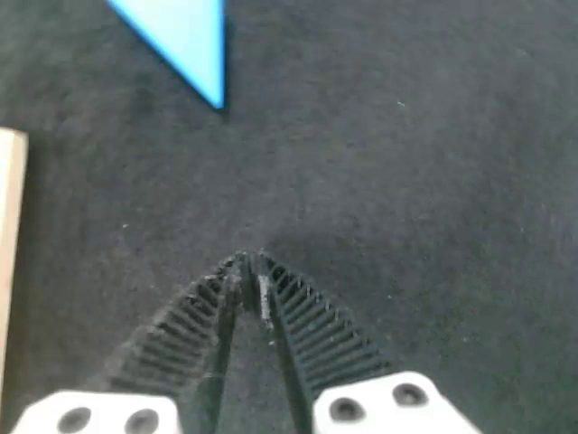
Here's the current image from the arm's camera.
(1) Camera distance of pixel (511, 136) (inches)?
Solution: 5.9 inches.
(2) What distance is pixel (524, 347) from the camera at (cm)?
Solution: 15.1 centimetres, roughly.
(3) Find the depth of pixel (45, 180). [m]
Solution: About 0.134 metres.
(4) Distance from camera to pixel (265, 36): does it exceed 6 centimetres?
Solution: Yes
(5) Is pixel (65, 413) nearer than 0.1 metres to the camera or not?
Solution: Yes
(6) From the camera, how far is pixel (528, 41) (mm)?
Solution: Somewhere near 151 millimetres.
